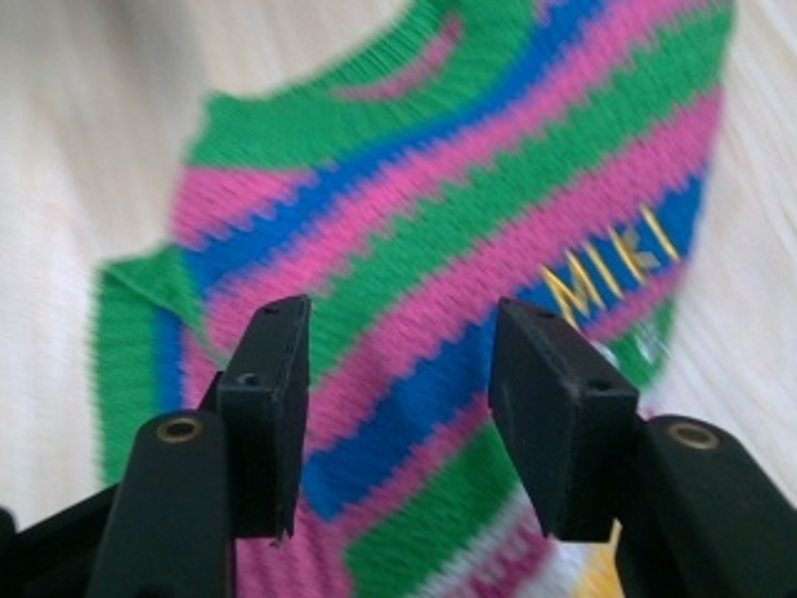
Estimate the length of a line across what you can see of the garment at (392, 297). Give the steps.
Real size ≈ 15.3 cm
Endpoints: (100, 297), (668, 297)
Apparent size = 668 - 100 = 568 px
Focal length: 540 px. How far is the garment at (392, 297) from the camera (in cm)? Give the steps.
Distance from the camera = focal length × real size / apparent size = 540 × 15.3 / 568 = 14.5 cm
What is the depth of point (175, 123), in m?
0.168
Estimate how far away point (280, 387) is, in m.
0.072
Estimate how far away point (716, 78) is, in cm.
15.3
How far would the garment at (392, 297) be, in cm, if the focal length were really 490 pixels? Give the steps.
Distance from the camera = focal length × real size / apparent size = 490 × 15.3 / 568 = 13.2 cm
